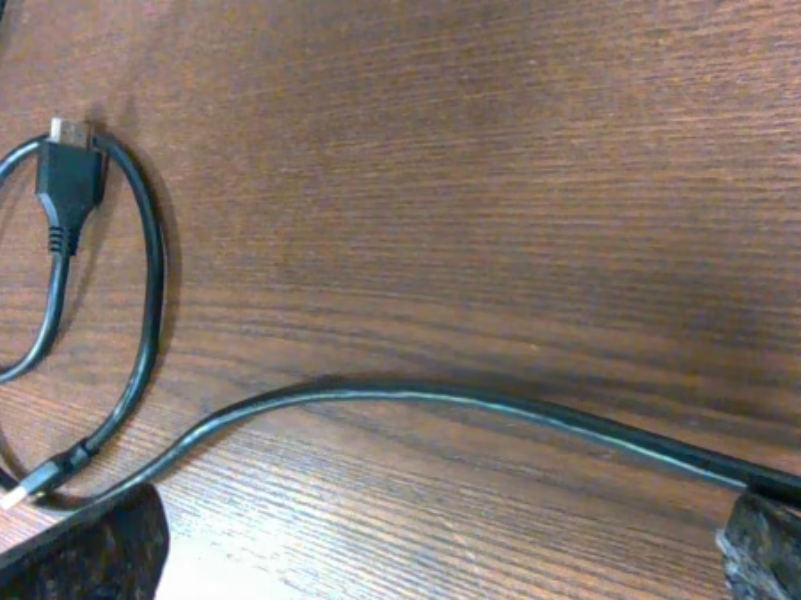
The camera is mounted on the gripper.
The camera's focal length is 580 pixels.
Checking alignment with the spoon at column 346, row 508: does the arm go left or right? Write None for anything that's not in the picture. None
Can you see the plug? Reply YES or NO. YES.
